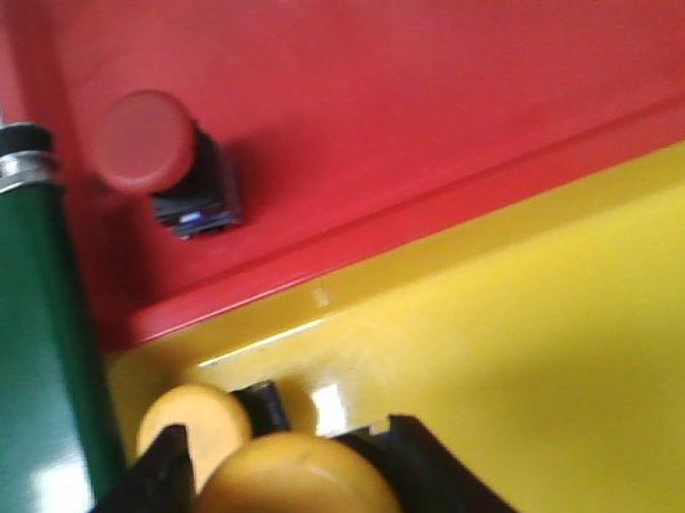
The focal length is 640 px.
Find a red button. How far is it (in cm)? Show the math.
Position in the image: (146, 142)
Opposite edges: (144, 91), (144, 194)
Span in pixels = 194 - 91 = 103 px
True span ≈ 3.8 cm
Depth = focal length * true span / span in pixels = 640 * 3.8 / 103 = 23.6 cm
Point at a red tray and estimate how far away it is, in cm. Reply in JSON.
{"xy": [380, 124], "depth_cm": 29.3}
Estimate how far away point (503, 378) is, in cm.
26.6
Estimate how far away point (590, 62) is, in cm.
28.0
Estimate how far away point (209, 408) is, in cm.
21.1
